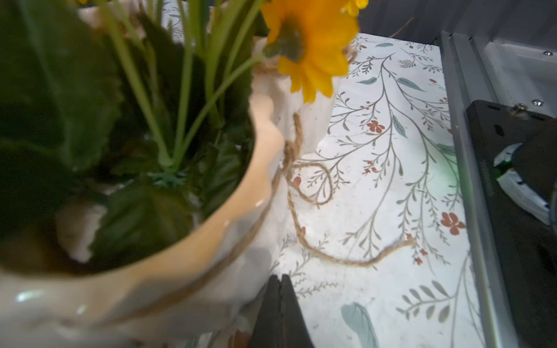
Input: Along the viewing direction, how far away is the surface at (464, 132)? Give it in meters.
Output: about 0.180 m
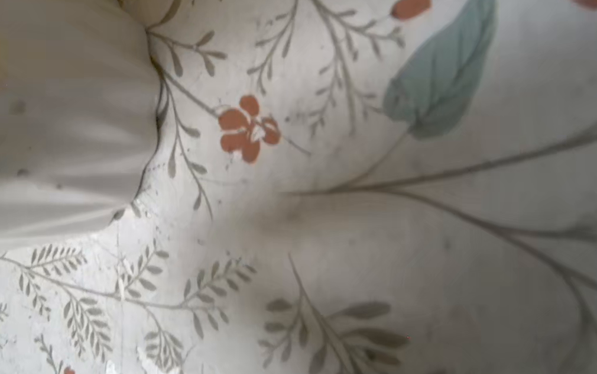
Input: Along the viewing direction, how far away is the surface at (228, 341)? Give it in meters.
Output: about 0.122 m
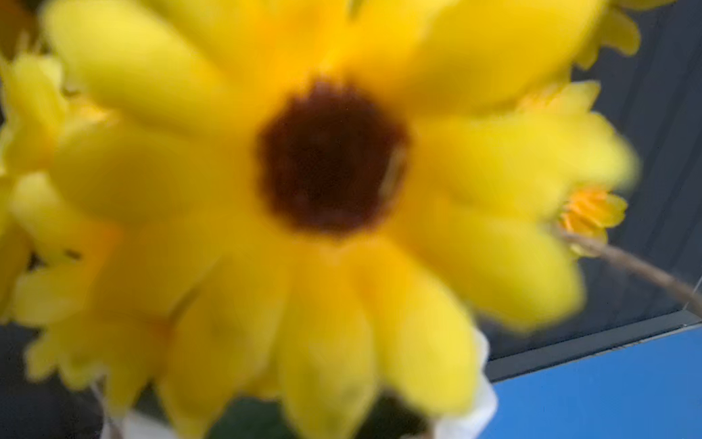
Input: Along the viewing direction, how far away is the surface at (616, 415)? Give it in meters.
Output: about 0.199 m
